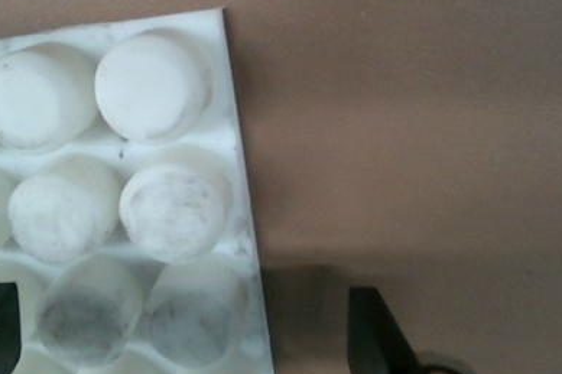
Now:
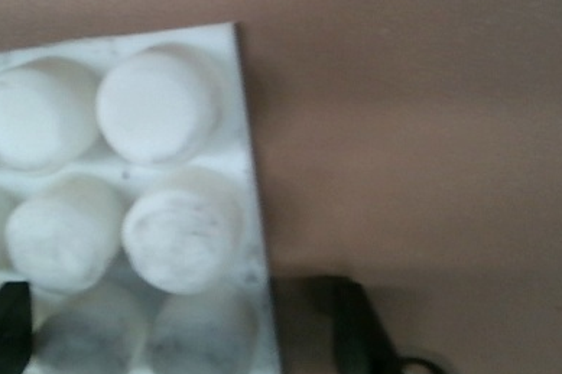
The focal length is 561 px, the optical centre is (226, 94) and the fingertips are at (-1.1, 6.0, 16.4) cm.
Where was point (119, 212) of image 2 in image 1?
[115, 189]
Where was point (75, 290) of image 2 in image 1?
[75, 262]
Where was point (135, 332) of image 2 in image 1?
[131, 303]
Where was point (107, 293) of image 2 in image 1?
[105, 267]
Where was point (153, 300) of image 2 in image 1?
[148, 274]
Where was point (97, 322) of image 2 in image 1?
[95, 293]
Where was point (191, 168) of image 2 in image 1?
[183, 144]
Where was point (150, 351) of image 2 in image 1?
[147, 319]
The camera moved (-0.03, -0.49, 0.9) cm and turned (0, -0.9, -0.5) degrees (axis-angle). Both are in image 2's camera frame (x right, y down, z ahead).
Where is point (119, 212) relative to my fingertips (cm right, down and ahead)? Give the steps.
Same point in image 1: (115, 189)
Lens distortion: small
With the camera's turn undone = (115, 189) rotated by (0, 0.9, 0.5) degrees = (123, 188)
Parallax in y = 188 - 212 = -24 px
Pixels from centre = 188 - 94 = 94 px
Depth = (focal length * move down - pixels from centre * move ahead) / parallax = (561 * (-0.49) - 94 * 0.9) / (-24) = (-274.89 - 84.6) / (-24) = -359.49 / (-24) = 15.0 cm
Right of the camera = (x - centre x) * depth / focal length = (119 - 226) * 15.0 / 561 = -2.9 cm
Down from the camera = (y - centre y) * depth / focal length = (212 - 94) * 15.0 / 561 = 3.2 cm
From the fingertips = (right, down, depth) - fingertips = (-2.9, 3.2, 15.0) - (-1.1, 6.0, 16.4) = (-1.8, -2.8, -1.4) cm
Between the fingers? no
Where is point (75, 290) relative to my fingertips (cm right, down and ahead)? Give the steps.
Same point in image 1: (75, 262)
Lens distortion: small
With the camera's turn undone = (75, 262) rotated by (0, 0.9, 0.5) degrees = (83, 260)
Parallax in y = 260 - 290 = -30 px
Pixels from centre = 260 - 94 = 166 px
Depth = (focal length * move down - pixels from centre * move ahead) / parallax = (561 * (-0.49) - 166 * 0.9) / (-30) = (-274.89 - 149.4) / (-30) = -424.29 / (-30) = 14.1 cm
Right of the camera = (x - centre x) * depth / focal length = (75 - 226) * 14.1 / 561 = -3.8 cm
Down from the camera = (y - centre y) * depth / focal length = (290 - 94) * 14.1 / 561 = 4.9 cm
From the fingertips = (right, down, depth) - fingertips = (-3.8, 4.9, 14.1) - (-1.1, 6.0, 16.4) = (-2.7, -1.1, -2.3) cm
Between the fingers? maybe
